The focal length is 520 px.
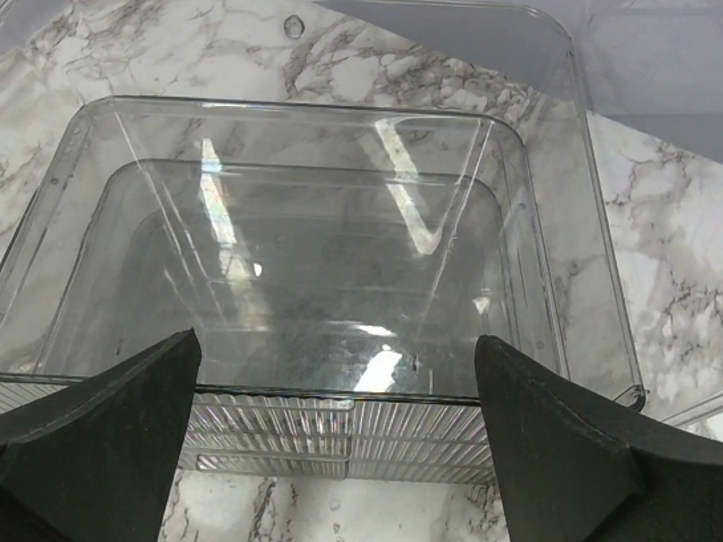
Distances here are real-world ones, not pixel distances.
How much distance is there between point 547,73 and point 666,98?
0.326 ft

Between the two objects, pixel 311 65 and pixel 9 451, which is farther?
pixel 311 65

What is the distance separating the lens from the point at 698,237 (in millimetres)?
381

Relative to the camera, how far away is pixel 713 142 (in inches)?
16.83

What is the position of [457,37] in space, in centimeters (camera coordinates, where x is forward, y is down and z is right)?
(48.5, -21.7, 8.9)

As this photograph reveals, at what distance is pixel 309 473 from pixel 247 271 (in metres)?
0.142

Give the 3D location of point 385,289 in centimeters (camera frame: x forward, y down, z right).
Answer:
(34.8, 1.3, 1.6)

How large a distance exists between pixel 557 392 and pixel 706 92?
0.429 m

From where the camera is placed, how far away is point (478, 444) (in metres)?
0.192

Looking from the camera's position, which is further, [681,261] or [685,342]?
[681,261]

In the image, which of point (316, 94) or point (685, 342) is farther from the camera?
point (316, 94)

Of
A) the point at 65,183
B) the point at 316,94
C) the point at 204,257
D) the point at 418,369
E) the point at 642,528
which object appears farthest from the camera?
the point at 316,94

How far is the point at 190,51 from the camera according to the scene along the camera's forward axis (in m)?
0.460

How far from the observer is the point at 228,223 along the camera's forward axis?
370mm

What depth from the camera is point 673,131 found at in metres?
0.437

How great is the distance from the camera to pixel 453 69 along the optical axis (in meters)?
0.461

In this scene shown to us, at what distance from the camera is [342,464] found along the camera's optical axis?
23.9cm

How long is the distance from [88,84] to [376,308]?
0.314 m

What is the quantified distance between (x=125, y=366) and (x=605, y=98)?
46.7cm

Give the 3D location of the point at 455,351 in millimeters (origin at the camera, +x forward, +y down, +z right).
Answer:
(328, 51, 59)

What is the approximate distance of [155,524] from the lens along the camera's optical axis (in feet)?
0.384

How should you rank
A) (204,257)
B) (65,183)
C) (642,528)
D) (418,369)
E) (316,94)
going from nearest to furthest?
(642,528) → (65,183) → (418,369) → (204,257) → (316,94)

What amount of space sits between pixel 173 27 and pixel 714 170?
48.1cm
